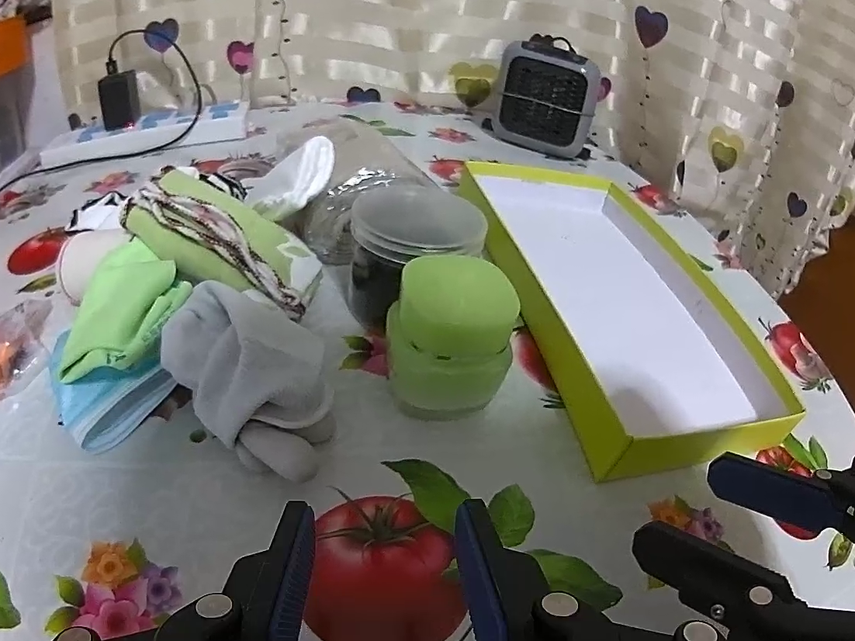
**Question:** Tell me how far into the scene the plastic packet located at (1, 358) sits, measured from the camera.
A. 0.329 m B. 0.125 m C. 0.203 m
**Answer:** C

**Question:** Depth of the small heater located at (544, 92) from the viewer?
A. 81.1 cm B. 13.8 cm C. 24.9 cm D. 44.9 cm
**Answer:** D

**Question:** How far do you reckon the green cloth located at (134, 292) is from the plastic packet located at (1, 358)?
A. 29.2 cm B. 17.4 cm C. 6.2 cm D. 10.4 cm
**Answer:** D

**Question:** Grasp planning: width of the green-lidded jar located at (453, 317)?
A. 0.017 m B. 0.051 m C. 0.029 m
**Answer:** B

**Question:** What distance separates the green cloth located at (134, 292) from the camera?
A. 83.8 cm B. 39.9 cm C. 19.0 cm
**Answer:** C

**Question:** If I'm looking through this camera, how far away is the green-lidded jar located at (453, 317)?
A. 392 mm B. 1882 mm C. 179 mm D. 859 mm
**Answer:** C

